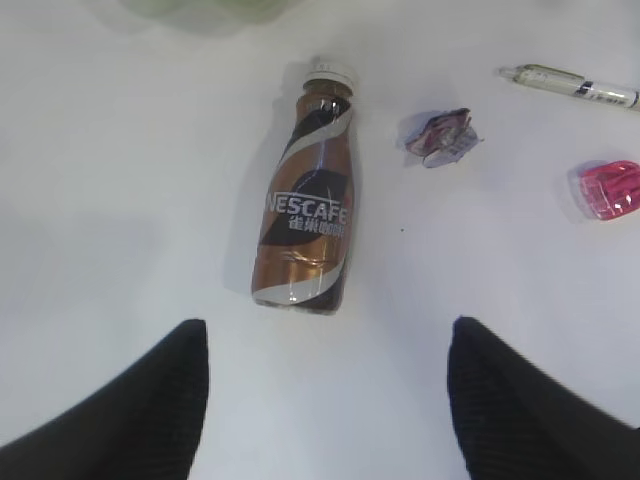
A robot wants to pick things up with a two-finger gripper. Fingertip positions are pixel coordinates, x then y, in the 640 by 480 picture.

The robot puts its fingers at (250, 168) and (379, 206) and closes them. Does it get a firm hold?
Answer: Yes

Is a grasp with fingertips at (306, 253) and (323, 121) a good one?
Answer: No

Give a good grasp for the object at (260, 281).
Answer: [[254, 175], [371, 194]]

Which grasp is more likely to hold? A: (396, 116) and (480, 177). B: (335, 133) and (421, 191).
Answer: A

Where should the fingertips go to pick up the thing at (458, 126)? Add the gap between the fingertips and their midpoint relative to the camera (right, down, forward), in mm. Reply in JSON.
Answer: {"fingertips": [[428, 108], [457, 179]], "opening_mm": 54, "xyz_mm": [86, -56, 346]}

